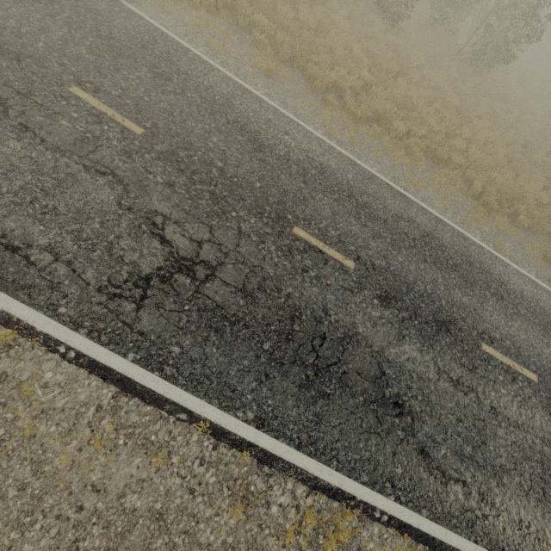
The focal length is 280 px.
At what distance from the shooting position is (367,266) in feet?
19.6

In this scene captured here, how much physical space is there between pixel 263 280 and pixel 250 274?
0.83 ft

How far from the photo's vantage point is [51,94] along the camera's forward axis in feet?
16.4

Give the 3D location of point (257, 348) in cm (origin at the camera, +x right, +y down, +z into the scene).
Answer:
(-28, 116, 440)

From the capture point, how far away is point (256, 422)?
398 cm

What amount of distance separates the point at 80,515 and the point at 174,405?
1.39 m

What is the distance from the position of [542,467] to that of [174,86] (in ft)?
36.3

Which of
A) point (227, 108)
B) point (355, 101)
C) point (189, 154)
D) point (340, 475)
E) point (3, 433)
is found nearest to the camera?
point (3, 433)

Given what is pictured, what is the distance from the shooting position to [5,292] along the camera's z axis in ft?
11.8

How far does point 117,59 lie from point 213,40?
3332 millimetres

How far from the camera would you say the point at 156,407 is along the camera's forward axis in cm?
373

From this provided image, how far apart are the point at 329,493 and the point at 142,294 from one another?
4011mm

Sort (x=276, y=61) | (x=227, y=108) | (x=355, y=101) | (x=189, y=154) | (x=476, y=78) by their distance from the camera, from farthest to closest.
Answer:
(x=476, y=78) → (x=355, y=101) → (x=276, y=61) → (x=227, y=108) → (x=189, y=154)

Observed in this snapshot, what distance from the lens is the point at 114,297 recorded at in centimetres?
399

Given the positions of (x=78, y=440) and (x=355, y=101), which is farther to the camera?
(x=355, y=101)

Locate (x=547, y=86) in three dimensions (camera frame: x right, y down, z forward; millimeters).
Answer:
(21404, -14844, 21641)

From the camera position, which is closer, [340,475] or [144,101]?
[340,475]

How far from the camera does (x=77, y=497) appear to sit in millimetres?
3145

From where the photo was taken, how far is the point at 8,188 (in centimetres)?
408

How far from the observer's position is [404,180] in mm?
8570

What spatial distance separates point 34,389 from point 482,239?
1110 cm

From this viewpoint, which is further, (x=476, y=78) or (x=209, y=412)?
(x=476, y=78)

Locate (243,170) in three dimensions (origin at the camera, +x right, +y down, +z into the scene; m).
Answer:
(-0.69, -2.23, 5.88)
